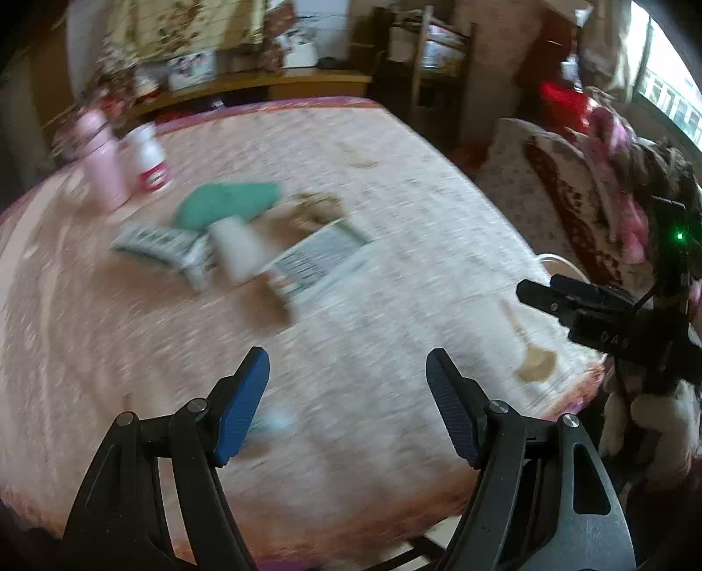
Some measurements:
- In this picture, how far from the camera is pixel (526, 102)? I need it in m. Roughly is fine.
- Approx. 1.08 m.
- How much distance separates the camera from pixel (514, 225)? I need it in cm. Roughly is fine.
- Approx. 88 cm.
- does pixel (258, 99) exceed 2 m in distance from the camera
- No.
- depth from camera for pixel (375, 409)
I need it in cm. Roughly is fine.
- Approx. 19 cm.
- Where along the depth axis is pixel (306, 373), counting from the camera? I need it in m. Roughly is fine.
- Approx. 0.20 m.
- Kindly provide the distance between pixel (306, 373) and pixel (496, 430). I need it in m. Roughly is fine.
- Approx. 0.16 m.
